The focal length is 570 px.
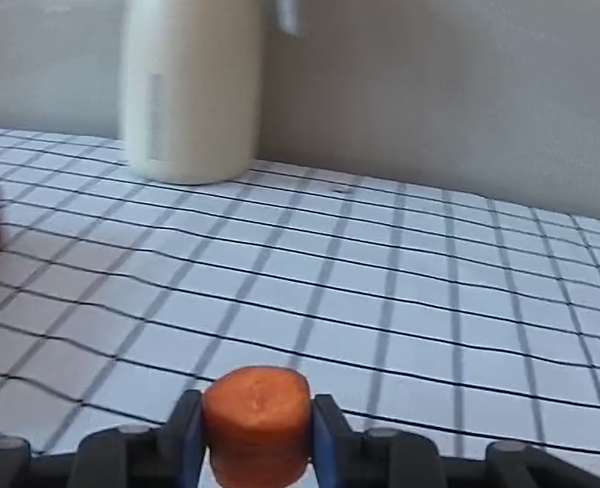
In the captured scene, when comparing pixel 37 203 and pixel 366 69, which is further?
pixel 366 69

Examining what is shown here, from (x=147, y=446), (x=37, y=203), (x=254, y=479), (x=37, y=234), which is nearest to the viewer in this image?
(x=147, y=446)

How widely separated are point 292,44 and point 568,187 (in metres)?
0.337

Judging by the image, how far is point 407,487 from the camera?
3.06 inches

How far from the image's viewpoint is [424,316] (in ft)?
1.264

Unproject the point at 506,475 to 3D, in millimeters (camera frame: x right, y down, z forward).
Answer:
(32, 34, 80)

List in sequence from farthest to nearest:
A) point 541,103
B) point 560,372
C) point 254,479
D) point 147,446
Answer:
point 541,103
point 560,372
point 254,479
point 147,446

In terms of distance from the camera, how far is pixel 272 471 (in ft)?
0.416

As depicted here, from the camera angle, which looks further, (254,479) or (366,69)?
(366,69)

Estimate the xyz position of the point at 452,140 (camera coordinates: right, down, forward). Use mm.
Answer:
(164, -111, 605)

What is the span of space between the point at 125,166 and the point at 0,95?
27.2 centimetres

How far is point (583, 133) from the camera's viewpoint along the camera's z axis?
0.569 m

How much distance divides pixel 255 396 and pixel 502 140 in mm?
534

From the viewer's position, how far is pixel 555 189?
23.60 inches

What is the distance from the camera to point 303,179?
1.936 feet

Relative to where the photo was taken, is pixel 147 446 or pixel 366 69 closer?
pixel 147 446

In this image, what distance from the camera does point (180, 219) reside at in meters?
0.482

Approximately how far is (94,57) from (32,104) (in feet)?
0.376

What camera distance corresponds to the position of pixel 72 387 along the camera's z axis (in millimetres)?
286

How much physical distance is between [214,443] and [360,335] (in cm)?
23.9

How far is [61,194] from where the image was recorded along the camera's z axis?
0.505m

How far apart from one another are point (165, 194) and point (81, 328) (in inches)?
8.45

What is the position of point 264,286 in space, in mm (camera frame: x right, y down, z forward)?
(-24, 29, 401)
